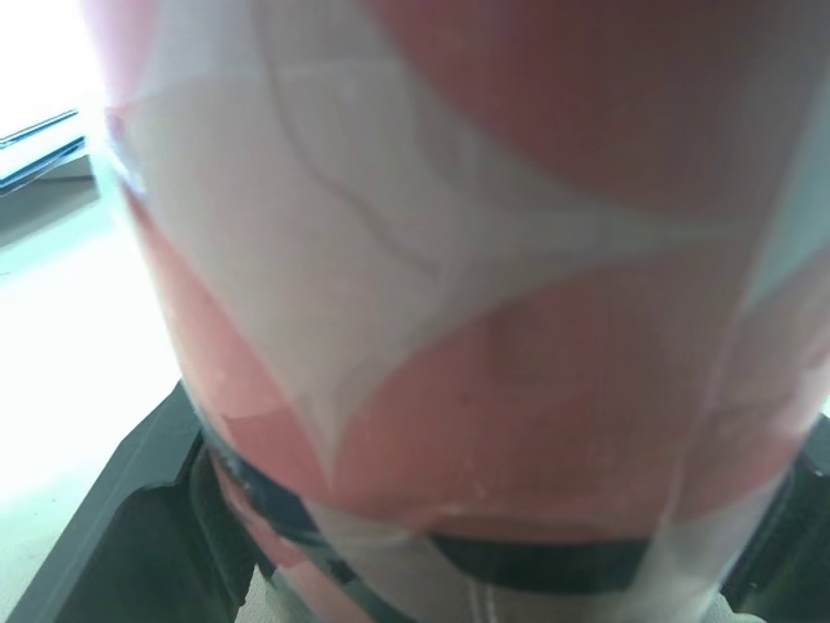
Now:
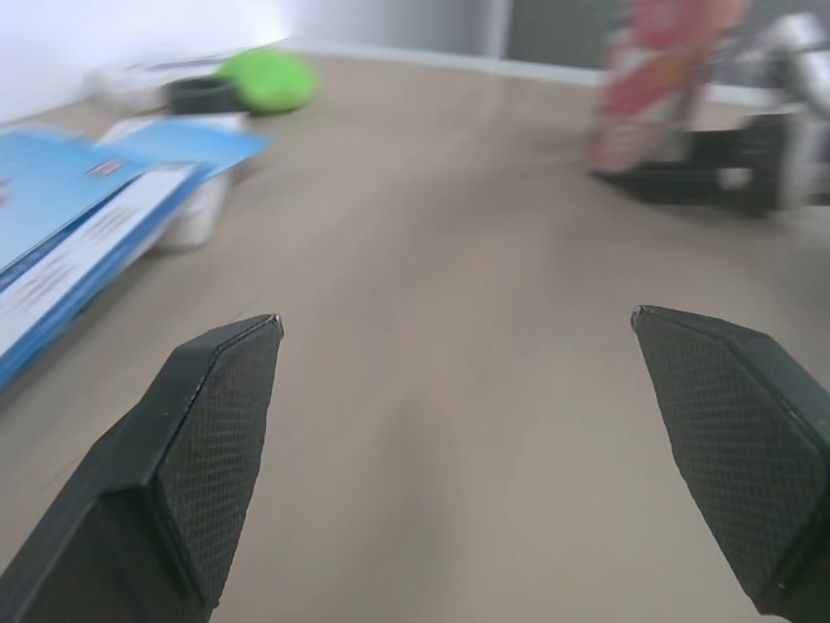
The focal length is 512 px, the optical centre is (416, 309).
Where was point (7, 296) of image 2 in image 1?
out of view
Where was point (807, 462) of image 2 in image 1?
on the gripper
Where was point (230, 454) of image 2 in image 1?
on the gripper
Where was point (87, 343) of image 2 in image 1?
[19, 221]
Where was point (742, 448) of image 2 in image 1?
on the gripper
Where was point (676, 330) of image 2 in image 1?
on the gripper
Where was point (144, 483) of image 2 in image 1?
on the gripper
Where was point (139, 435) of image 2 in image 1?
on the gripper
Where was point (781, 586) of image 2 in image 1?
on the gripper
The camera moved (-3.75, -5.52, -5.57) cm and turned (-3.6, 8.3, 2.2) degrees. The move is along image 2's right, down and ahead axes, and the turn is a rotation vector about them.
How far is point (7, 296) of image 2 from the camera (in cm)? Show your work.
In image 1: out of view, so can't triangulate
Depth by eye ≈ 21.5 cm
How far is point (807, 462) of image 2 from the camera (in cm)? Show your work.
In image 1: it moves with the camera, so can't triangulate
Depth by eye ≈ 5.8 cm
